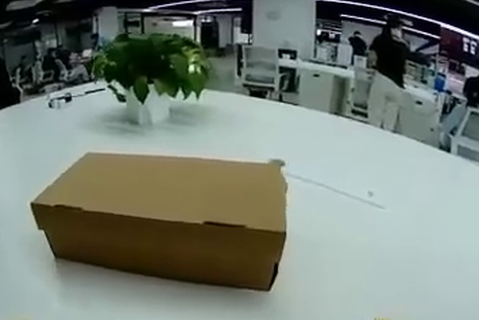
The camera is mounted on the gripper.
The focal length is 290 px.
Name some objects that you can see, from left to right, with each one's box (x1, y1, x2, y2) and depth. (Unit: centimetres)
- brown cardboard box: [31, 153, 286, 290], 27.4 cm
- green potted plant: [92, 34, 210, 124], 72.2 cm
- white office chair: [242, 46, 281, 100], 319.2 cm
- white cabinet: [298, 70, 337, 113], 286.6 cm
- white office chair: [344, 65, 374, 123], 260.4 cm
- white office chair: [397, 93, 440, 147], 211.7 cm

